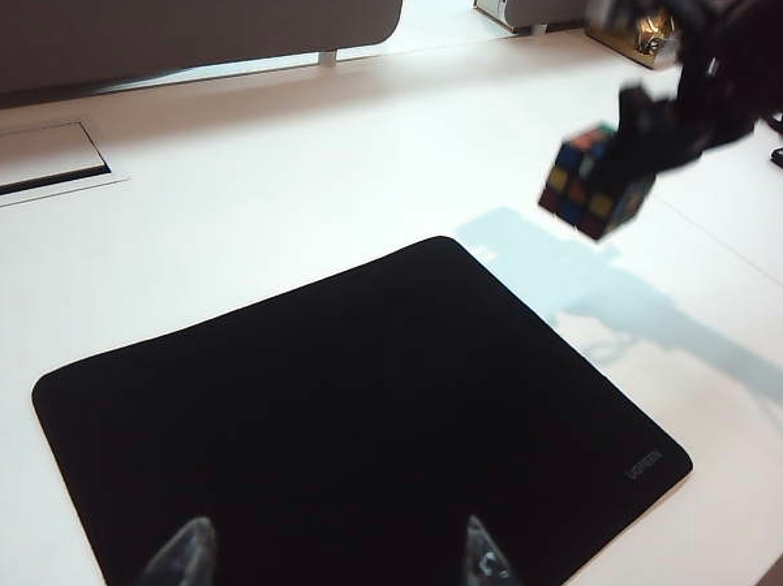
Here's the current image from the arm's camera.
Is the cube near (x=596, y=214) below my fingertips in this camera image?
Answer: No.
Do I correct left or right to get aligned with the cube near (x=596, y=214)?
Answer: Right, no doubt.
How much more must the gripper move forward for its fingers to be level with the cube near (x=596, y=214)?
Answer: 33.7 cm along the approach axis.
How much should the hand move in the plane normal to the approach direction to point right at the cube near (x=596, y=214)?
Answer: It's 14.9 cm to the right and 6.6 cm down in the gripper's frame.
